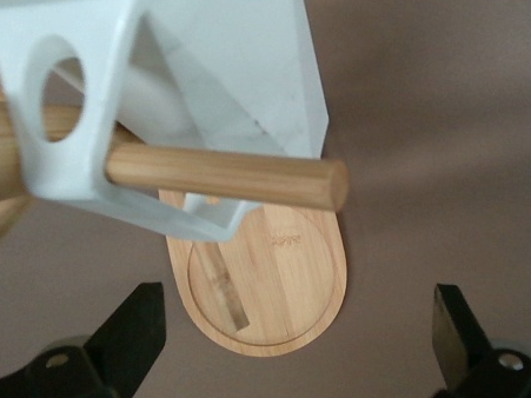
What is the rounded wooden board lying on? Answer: It is lying on a plain brownish-grey surface.
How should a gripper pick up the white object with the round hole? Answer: Grip it gently and keep it level, since wooden rods pass through it and could slip or knock against something.
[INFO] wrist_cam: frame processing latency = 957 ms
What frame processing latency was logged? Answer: 957 ms
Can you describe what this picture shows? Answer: A white, marble-patterned object with a round hole and wooden rods sits above a rounded wooden board on a brownish-grey surface, with two black gripper fingers at the lower edges.
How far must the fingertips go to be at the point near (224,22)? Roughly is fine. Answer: approx. 10 cm
